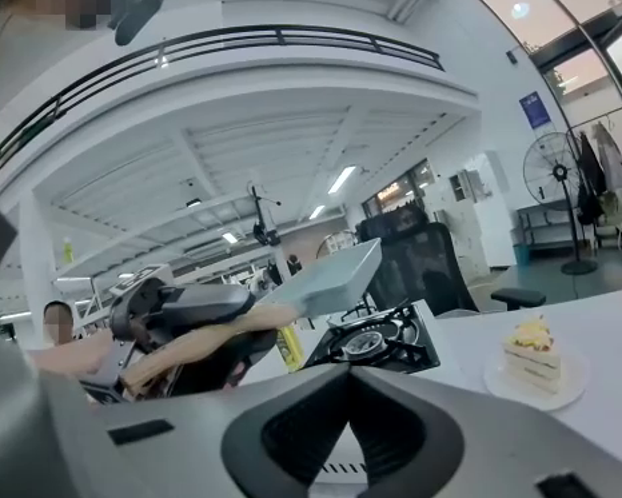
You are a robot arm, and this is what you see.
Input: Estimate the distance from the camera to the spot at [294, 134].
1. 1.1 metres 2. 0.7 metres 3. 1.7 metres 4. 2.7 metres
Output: 4
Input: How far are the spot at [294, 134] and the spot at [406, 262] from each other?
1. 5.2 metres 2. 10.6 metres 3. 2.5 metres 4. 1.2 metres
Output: 3
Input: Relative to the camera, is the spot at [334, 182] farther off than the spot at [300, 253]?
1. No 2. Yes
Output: 1
